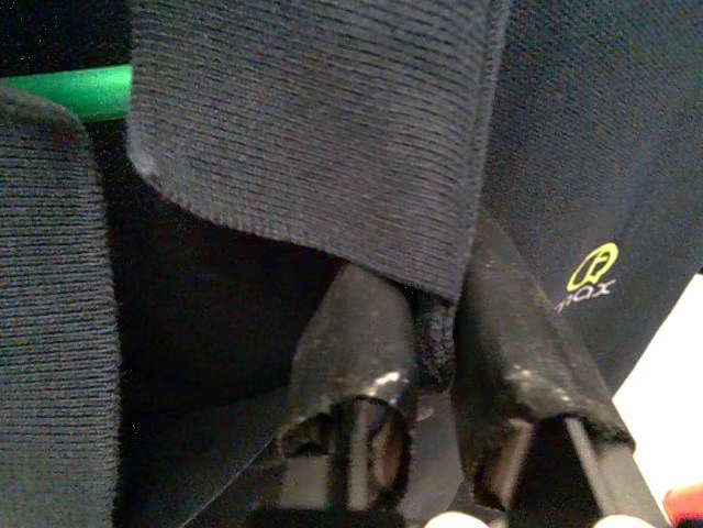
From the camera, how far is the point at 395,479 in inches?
2.26

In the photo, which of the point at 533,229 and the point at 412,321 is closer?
the point at 412,321

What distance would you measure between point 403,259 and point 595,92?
63mm

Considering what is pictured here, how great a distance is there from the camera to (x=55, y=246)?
0.236ft

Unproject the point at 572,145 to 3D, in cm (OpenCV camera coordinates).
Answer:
(5.0, -2.6, 9.9)

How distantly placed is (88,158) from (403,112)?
0.05m

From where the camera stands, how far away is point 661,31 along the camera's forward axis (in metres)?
0.09

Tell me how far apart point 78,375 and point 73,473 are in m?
0.02

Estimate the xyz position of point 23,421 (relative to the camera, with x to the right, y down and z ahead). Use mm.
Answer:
(-57, 28, 77)

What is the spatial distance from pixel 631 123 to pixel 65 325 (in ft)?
0.41

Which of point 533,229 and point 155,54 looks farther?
point 533,229

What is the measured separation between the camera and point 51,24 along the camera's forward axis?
2.77 inches

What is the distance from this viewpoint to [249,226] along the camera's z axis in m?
0.07

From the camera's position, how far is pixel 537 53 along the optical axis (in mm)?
75

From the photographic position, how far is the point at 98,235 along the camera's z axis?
0.246 ft

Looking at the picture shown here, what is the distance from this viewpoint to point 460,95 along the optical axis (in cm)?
6.0

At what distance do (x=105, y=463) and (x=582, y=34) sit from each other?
0.370ft

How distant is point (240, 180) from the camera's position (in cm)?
6.7

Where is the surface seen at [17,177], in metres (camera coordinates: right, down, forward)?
(-0.051, -0.012, 0.067)

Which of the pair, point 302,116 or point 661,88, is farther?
point 661,88

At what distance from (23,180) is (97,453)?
0.153 feet
